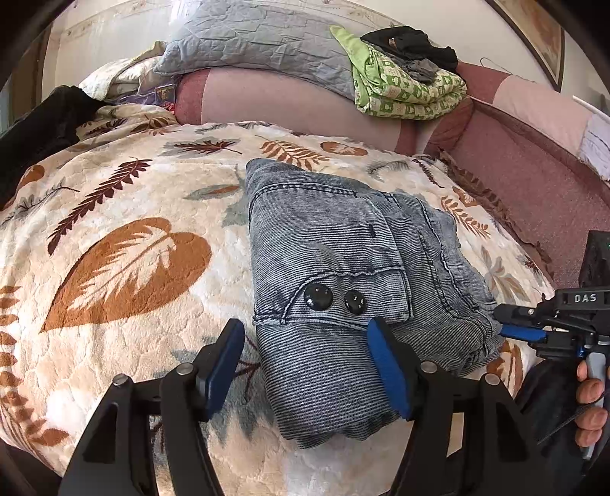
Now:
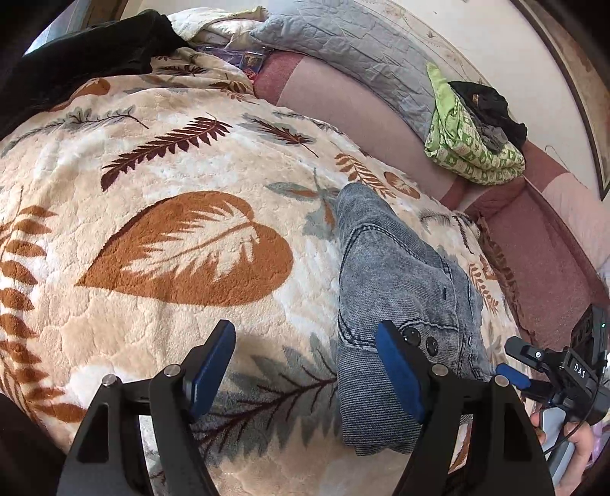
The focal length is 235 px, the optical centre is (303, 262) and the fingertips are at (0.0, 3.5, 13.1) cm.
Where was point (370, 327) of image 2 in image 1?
[267, 296]
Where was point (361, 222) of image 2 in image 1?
[255, 192]
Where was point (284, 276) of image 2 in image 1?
[200, 270]
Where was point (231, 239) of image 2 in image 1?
[150, 254]
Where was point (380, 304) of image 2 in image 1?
[274, 268]
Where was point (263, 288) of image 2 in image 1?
[178, 287]
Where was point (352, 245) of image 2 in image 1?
[250, 219]
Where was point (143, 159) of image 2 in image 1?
[78, 218]
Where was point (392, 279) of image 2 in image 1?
[286, 235]
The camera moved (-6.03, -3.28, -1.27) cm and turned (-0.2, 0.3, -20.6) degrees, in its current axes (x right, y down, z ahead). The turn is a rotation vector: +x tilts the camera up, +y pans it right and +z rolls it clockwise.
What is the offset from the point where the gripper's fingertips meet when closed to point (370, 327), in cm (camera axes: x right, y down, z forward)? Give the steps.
In image 1: (267, 296)
Lens distortion: small
With the camera's turn undone = (267, 296) rotated by (0.2, -0.3, 20.6) degrees = (256, 280)
Disparity in x = 256 - 370 = -114 px
Pixels from centre = 256 - 303 = -47 px
Depth = (focal length * move right - pixels from centre * move ahead) / disparity = (235 * (-6.03) - (-47) * (-1.27)) / (-114) = (-1417.05 - 59.69) / (-114) = -1476.74 / (-114) = 13.0 cm
Right of the camera ≈ 3.9 cm
Down from the camera ≈ 3.8 cm
Offset = (right, down, depth) - fingertips = (3.9, 3.8, 13.0) - (0.0, 3.5, 13.1) = (3.9, 0.3, -0.1) cm
Between the fingers? maybe
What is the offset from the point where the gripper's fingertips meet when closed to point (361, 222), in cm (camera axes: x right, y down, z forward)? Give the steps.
In image 1: (255, 192)
Lens distortion: small
With the camera's turn undone = (255, 192) rotated by (0.2, -0.3, 20.6) degrees = (282, 178)
Disparity in x = 282 - 361 = -79 px
Pixels from centre = 282 - 303 = -21 px
Depth = (focal length * move right - pixels from centre * move ahead) / disparity = (235 * (-6.03) - (-21) * (-1.27)) / (-79) = (-1417.05 - 26.67) / (-79) = -1443.72 / (-79) = 18.3 cm
Right of the camera = (x - centre x) * depth / focal length = (361 - 303) * 18.3 / 235 = 4.5 cm
Down from the camera = (y - centre y) * depth / focal length = (222 - 262) * 18.3 / 235 = -3.1 cm
Offset = (right, down, depth) - fingertips = (4.5, -3.1, 18.3) - (0.0, 3.5, 13.1) = (4.5, -6.6, 5.2) cm
Between the fingers? no
